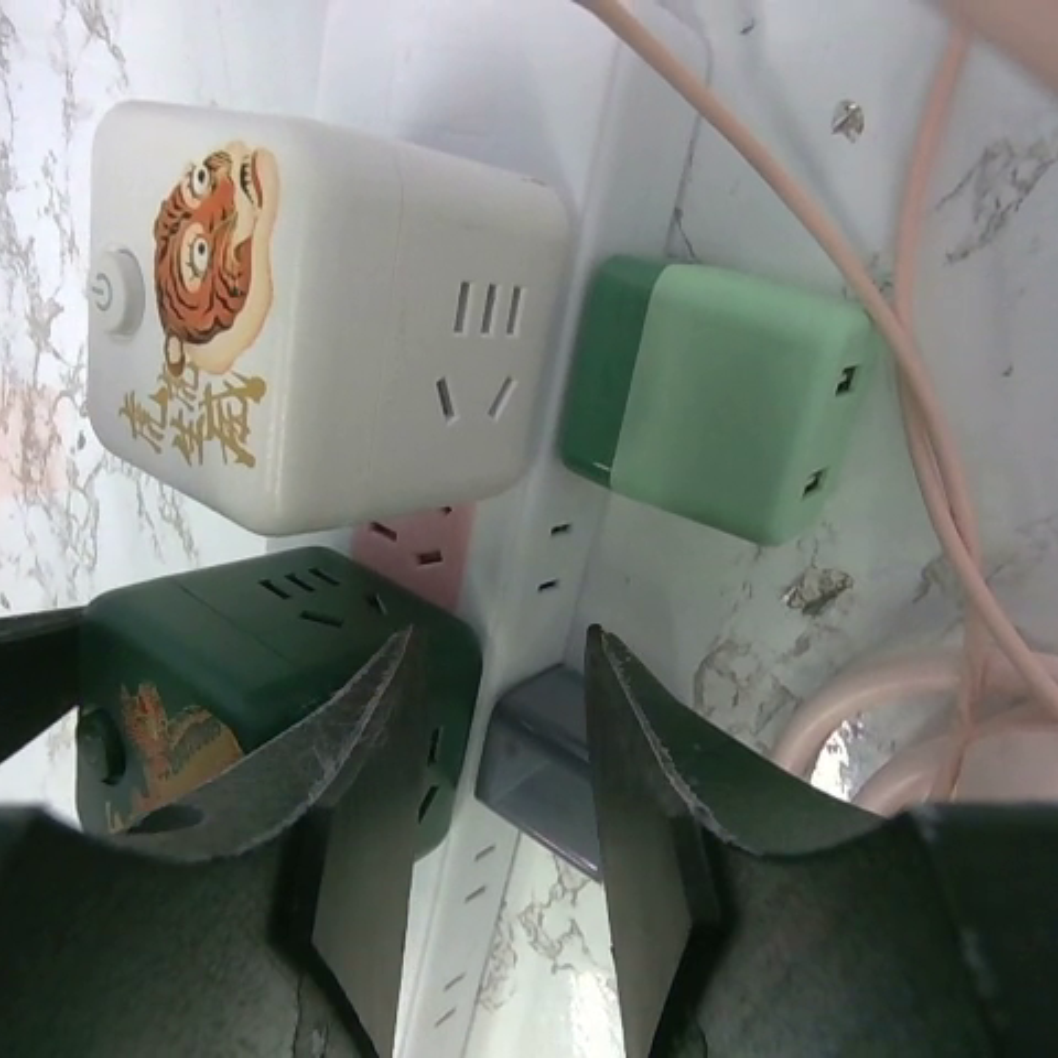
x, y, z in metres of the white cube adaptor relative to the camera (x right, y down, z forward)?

(-0.025, -0.030, 0.113)

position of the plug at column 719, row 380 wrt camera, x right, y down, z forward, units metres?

(0.033, -0.024, 0.139)

